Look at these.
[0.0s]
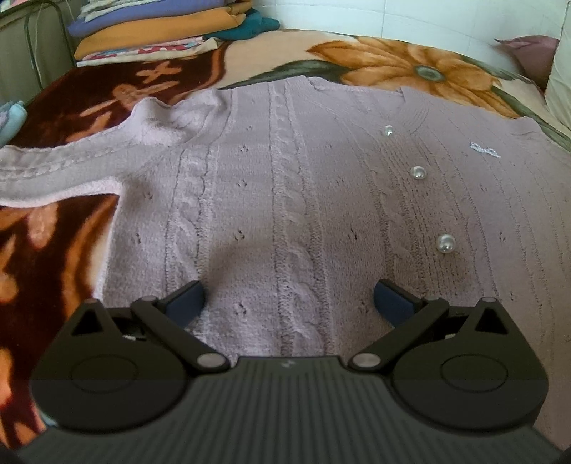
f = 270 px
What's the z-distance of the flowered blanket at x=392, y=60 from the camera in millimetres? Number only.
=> 471
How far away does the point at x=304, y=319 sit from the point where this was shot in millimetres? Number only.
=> 129
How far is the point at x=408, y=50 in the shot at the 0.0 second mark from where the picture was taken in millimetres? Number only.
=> 501
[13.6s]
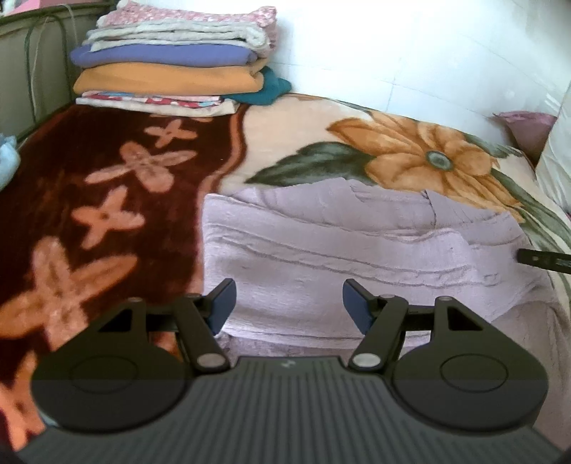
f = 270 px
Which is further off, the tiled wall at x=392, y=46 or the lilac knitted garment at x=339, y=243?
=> tiled wall
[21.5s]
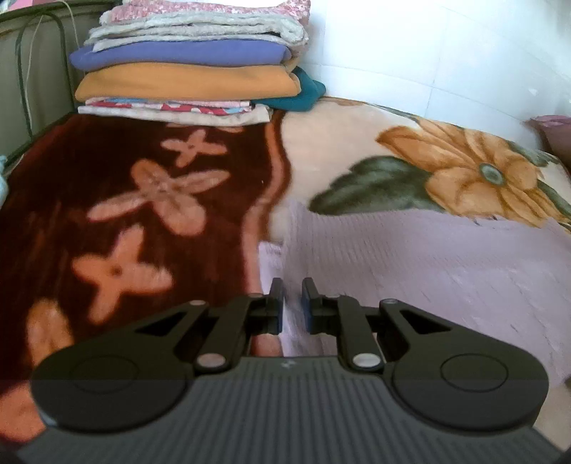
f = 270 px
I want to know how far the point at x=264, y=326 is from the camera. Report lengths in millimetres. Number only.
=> 98
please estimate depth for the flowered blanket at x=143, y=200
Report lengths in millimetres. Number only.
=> 261
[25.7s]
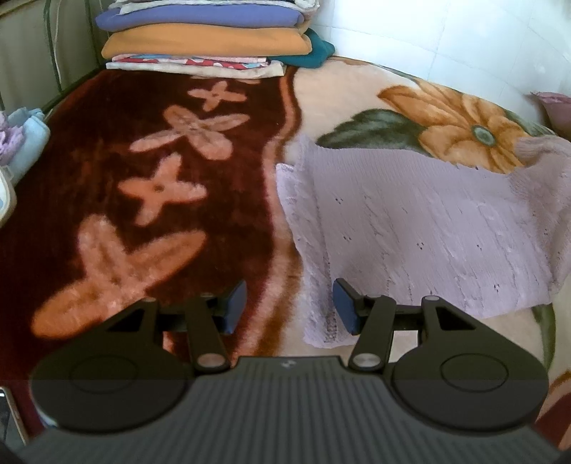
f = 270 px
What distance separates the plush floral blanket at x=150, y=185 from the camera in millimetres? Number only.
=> 262
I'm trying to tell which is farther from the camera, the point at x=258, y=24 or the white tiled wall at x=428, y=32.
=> white tiled wall at x=428, y=32
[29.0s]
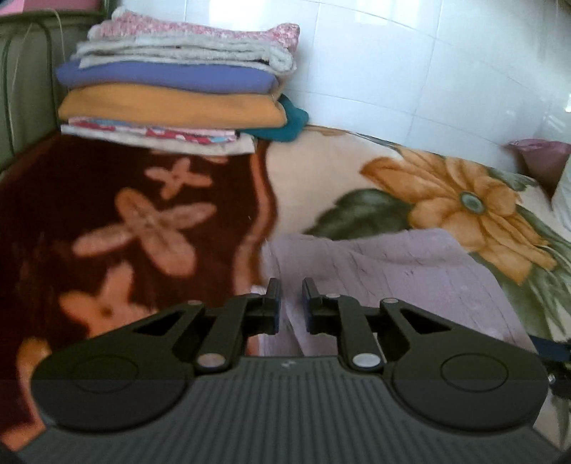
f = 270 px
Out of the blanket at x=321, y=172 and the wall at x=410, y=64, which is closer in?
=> blanket
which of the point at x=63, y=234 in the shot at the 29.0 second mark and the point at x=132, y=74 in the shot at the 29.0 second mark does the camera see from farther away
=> point at x=132, y=74 in the shot at the 29.0 second mark
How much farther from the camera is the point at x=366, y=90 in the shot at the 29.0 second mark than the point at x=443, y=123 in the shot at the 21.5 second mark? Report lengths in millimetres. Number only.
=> 105
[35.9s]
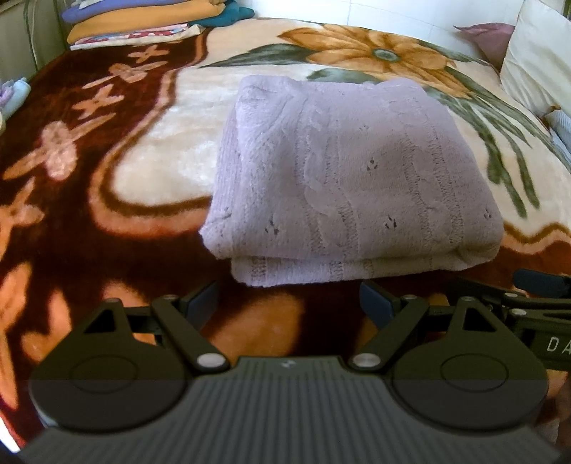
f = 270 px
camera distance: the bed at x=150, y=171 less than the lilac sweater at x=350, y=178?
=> No
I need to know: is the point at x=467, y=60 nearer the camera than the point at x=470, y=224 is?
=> No
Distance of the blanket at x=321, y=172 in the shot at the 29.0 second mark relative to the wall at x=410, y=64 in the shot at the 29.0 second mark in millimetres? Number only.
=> 463
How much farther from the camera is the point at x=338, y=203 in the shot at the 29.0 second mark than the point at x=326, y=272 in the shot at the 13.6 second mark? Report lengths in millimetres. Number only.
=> 155
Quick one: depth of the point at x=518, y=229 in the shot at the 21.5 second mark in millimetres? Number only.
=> 270
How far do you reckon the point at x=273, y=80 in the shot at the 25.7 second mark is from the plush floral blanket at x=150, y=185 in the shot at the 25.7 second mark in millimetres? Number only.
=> 326
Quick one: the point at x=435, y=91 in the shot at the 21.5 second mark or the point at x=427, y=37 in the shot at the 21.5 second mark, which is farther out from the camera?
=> point at x=435, y=91 in the shot at the 21.5 second mark
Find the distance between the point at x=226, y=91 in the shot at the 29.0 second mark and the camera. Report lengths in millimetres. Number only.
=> 395
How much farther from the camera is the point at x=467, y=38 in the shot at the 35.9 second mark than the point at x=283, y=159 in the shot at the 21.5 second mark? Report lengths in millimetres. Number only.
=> 307
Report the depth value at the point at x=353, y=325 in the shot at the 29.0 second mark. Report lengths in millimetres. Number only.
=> 78
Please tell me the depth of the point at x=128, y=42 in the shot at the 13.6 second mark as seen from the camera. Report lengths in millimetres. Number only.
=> 397
